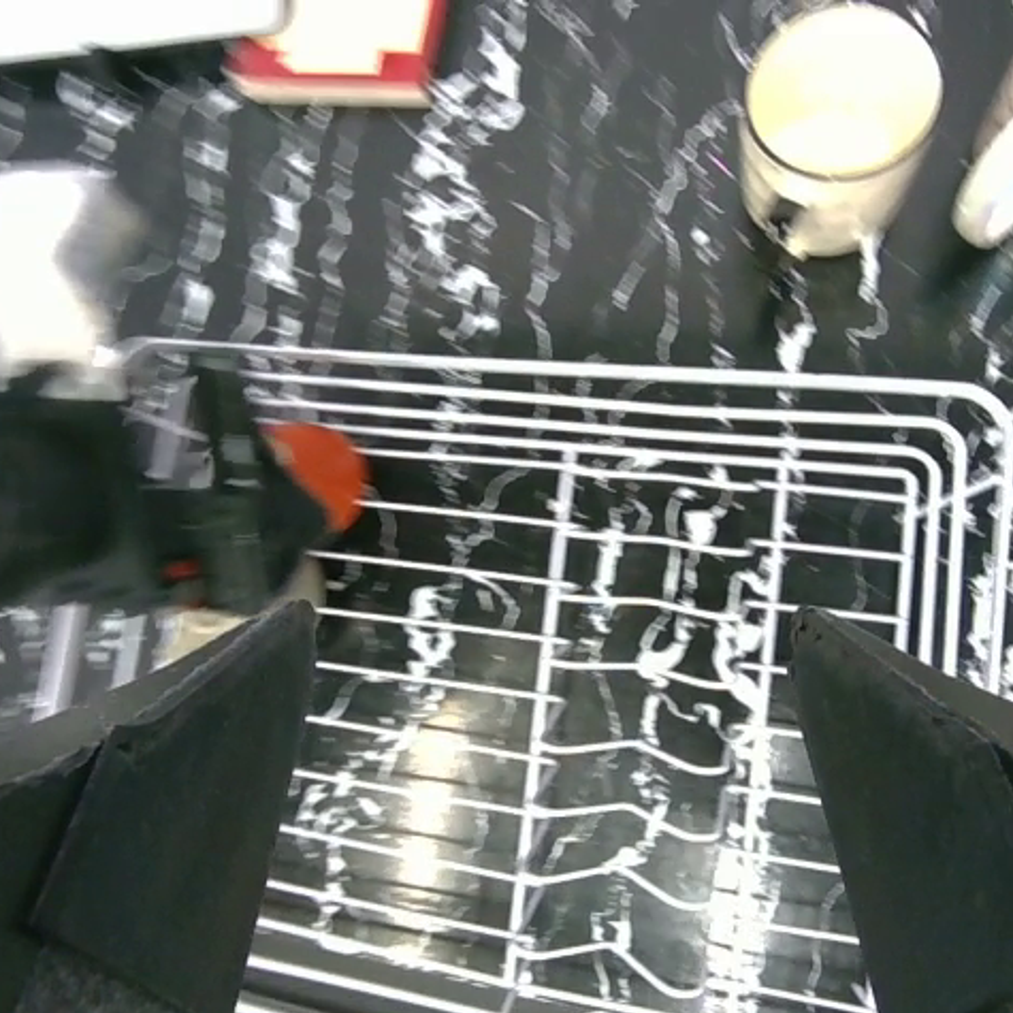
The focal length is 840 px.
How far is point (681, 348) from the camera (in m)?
0.465
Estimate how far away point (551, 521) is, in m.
0.464
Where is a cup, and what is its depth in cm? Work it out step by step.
Pixel: (843, 84)
Edges: (745, 98), (920, 161)
Span in pixels = √((920 − 745)² + (161 − 98)²) = 186 px
Physical span ≈ 8.5 cm
Distance = focal length × physical span ÷ span in pixels = 840 × 8.5 ÷ 186 = 38.4 cm
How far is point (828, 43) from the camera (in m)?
0.387
